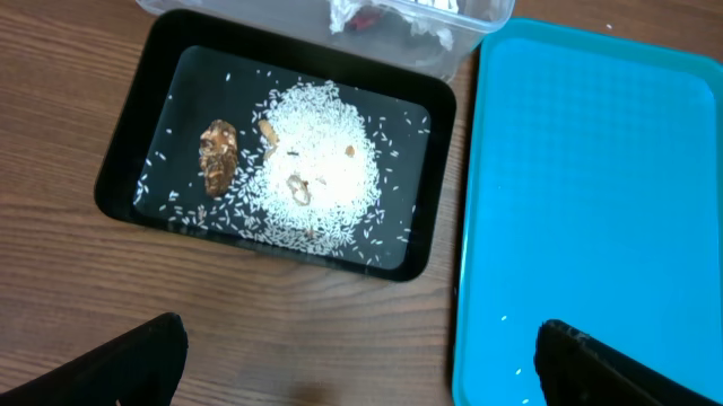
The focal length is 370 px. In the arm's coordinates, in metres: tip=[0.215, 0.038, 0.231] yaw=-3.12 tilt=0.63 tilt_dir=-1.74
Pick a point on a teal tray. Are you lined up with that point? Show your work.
Teal tray: pixel (591, 248)
Spot straight below the gripper: (324, 284)
Offset right in the image ~ 0.267 m
Offset up in the image ~ 0.036 m
Image right, in the arm's axes = (cos(yaw), sin(yaw)) = (cos(-3.12), sin(-3.12)) = (-1.000, -0.022)
Image up, in the arm's axes = (-sin(yaw), cos(yaw)) = (0.022, -1.000)
Move = offset right * image right + offset up * image up = 0.267 * (-1.000, -0.022) + 0.036 * (0.022, -1.000) = (-0.266, -0.042) m
Goal = tip + move = (0.215, 0.038) + (-0.266, -0.042) = (-0.051, -0.004) m
Length of the move = sqrt((-0.266)**2 + (-0.042)**2) = 0.269 m
Lined up (within 0.02 m)? 0.269 >= 0.02, so no
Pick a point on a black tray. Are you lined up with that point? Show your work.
Black tray: pixel (201, 49)
Spot straight below the gripper: (324, 284)
Offset right in the image ~ -0.121 m
Offset up in the image ~ 0.217 m
Image right, in the arm's axes = (cos(yaw), sin(yaw)) = (cos(-3.12), sin(-3.12)) = (-1.000, -0.022)
Image up, in the arm's axes = (-sin(yaw), cos(yaw)) = (0.022, -1.000)
Move = offset right * image right + offset up * image up = -0.121 * (-1.000, -0.022) + 0.217 * (0.022, -1.000) = (0.126, -0.214) m
Goal = tip + move = (0.215, 0.038) + (0.126, -0.214) = (0.341, -0.176) m
Length of the move = sqrt(0.126**2 + (-0.214)**2) = 0.248 m
Lined up (within 0.02 m)? 0.248 >= 0.02, so no
